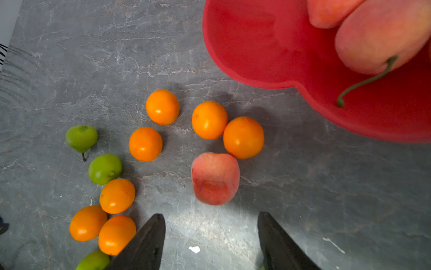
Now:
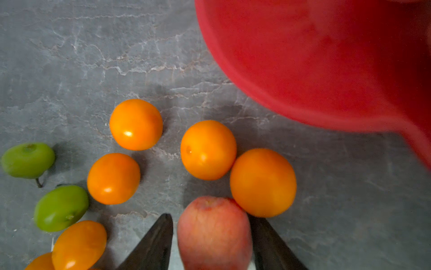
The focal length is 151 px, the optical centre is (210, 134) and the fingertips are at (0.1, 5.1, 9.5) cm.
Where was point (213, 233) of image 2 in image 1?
[216, 164]
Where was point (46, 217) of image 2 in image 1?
[96, 172]
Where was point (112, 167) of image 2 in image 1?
[145, 134]
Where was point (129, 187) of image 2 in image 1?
[156, 149]
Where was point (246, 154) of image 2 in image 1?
[233, 120]
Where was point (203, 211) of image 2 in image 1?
[211, 154]
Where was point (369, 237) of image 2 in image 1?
[316, 175]
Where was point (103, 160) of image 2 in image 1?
[139, 130]
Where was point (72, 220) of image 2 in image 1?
[112, 177]
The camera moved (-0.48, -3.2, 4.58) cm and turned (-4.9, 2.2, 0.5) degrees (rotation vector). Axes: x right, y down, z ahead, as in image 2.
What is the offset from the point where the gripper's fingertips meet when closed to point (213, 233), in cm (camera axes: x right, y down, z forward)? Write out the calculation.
In image 1: (216, 164)
Lens distortion: small
Corrected for the turn = (216, 164) rotated by (4.9, -2.2, -0.5) degrees = (210, 151)
Parallax in y = 151 - 233 = -82 px
Pixels from centre = 151 - 134 = 17 px
Depth = (focal length · move down - pixels from centre · move ahead) / parallax = (151 · (-3.2) - 17 · 4.58) / (-82) = (-483.2 - 77.86) / (-82) = -561.06 / (-82) = 6.8 cm
Right of the camera ≈ 0.1 cm
Down from the camera ≈ 4.2 cm
Offset = (right, down, depth) - fingertips = (0.1, 4.2, 6.8) - (0.1, 5.1, 9.5) = (0.0, -0.9, -2.7) cm
Between the fingers? no
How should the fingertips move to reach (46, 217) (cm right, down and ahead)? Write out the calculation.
In image 1: (96, 172)
Lens distortion: small
Corrected for the turn = (96, 172) rotated by (4.9, -2.2, -0.5) degrees = (89, 160)
Parallax in y = 160 - 217 = -57 px
Pixels from centre = 160 - 134 = 26 px
Depth = (focal length · move down - pixels from centre · move ahead) / parallax = (151 · (-3.2) - 26 · 4.58) / (-57) = (-483.2 - 119.08) / (-57) = -602.28 / (-57) = 10.6 cm
Right of the camera ≈ -11.5 cm
Down from the camera ≈ 5.4 cm
Offset = (right, down, depth) - fingertips = (-11.5, 5.4, 10.6) - (0.1, 5.1, 9.5) = (-11.6, 0.3, 1.1) cm
Between the fingers? no
